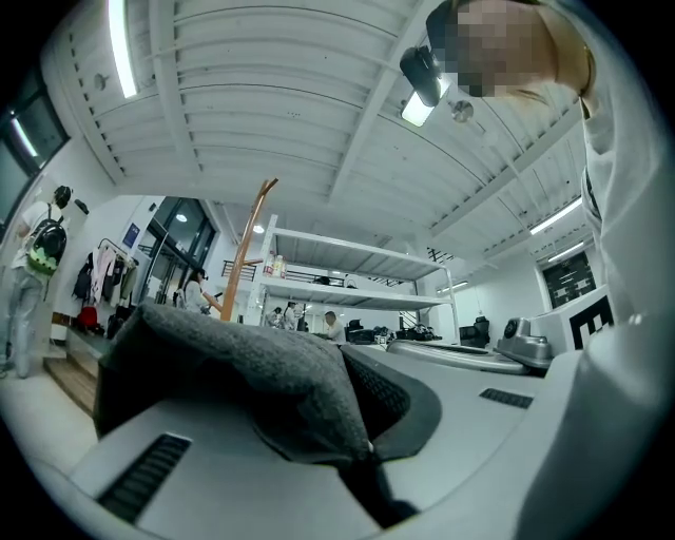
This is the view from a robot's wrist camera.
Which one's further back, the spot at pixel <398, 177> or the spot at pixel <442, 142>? the spot at pixel <398, 177>
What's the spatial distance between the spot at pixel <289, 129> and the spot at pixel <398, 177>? approximately 138 cm
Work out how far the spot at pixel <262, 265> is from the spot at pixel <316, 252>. approximately 59 cm
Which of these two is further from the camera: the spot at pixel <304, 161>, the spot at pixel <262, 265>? the spot at pixel <304, 161>
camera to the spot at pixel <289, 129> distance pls approximately 126 cm
